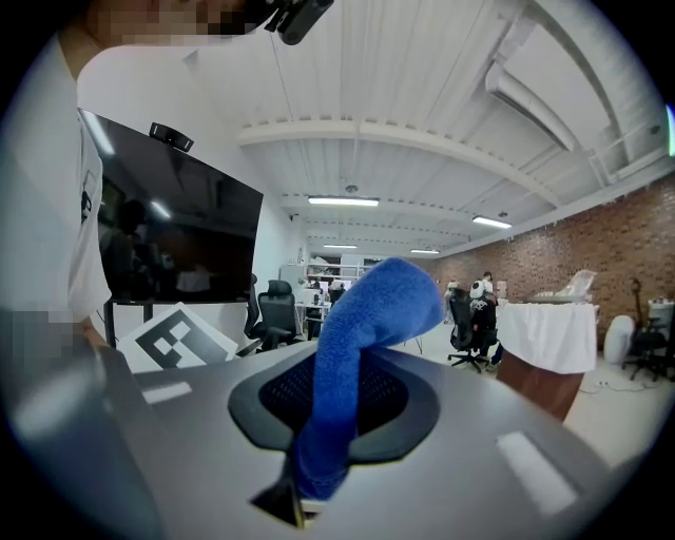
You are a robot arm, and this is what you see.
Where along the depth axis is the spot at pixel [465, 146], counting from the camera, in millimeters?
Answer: It's 1375 mm away.
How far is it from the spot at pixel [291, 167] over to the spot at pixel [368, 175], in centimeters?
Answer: Somewhere around 122.8 cm.
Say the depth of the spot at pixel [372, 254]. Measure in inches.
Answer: Approximately 177.7 in.
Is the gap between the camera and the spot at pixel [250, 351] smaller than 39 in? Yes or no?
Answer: no
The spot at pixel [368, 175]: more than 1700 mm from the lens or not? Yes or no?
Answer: yes
